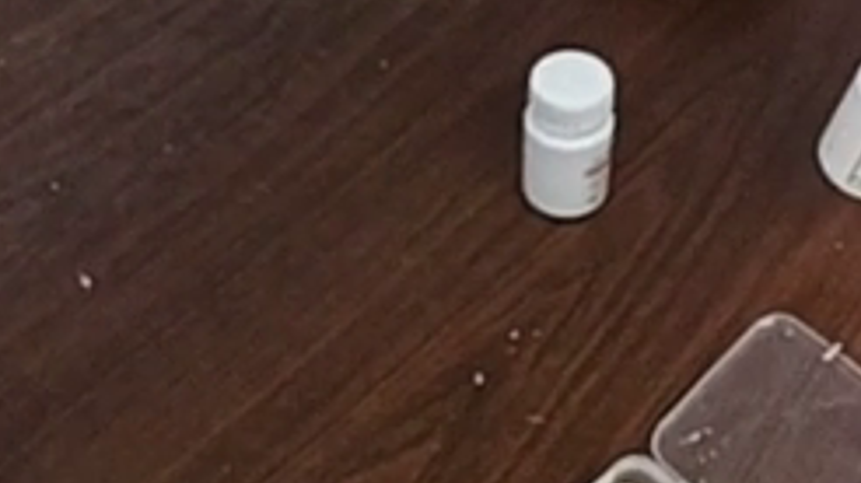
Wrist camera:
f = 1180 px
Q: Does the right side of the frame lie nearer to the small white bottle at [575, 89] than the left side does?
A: yes
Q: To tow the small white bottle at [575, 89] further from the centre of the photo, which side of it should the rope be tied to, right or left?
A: right
